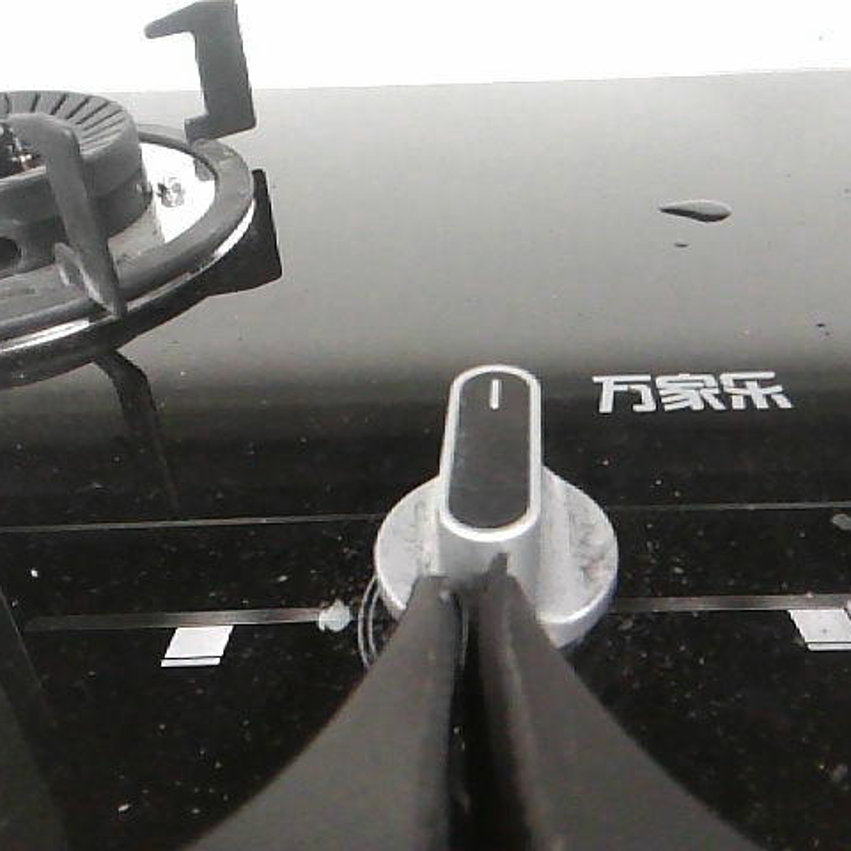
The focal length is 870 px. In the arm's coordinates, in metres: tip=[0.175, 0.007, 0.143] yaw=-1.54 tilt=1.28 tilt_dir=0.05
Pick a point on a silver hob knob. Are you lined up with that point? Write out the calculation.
Silver hob knob: pixel (499, 506)
Spot straight below the gripper: (466, 787)
Error right in the image ≈ 0.006 m
Error up in the image ≈ 0.022 m
Image right, in the arm's axes = (cos(yaw), sin(yaw)) = (cos(-1.54), sin(-1.54)) = (0.031, -1.000)
Image up, in the arm's axes = (-sin(yaw), cos(yaw)) = (1.000, 0.031)
Move = error right × image right + error up × image up = 0.006 × (0.031, -1.000) + 0.022 × (1.000, 0.031) = (0.022, -0.005) m
Goal = tip + move = (0.175, 0.007) + (0.022, -0.005) = (0.197, 0.002) m
Length of the move = √(0.022² + (-0.005)²) = 0.023 m
Lined up (within 0.02 m)? 0.023 ≥ 0.02, so no
